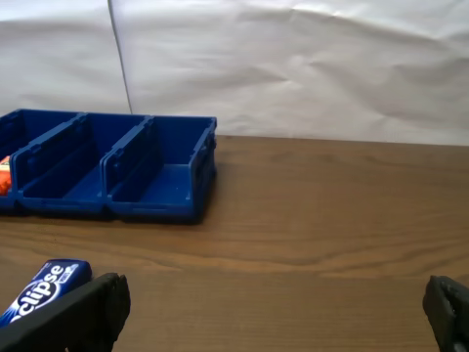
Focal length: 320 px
What side-to-side motion aligns the claw with the blue pack? Reply in plain English. -> It comes to 0.20 m left.
For alignment with the tray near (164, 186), what lateral step should the arm take? Reply in plain English. -> Best guess: 0.17 m left.
In the robot's wrist image, does the tool tip move up or down to aim at the blue pack? Reply in plain English. -> It's down.
How far is the blue pack in front of your fingers, counting only the gripper's forward direction? Reply in plain English. -> Approx. 0.11 m.
Measured only along the gripper's pointing direction, how far away from the fingertips is the tray? Reply in plain English. -> The tray: 0.32 m.
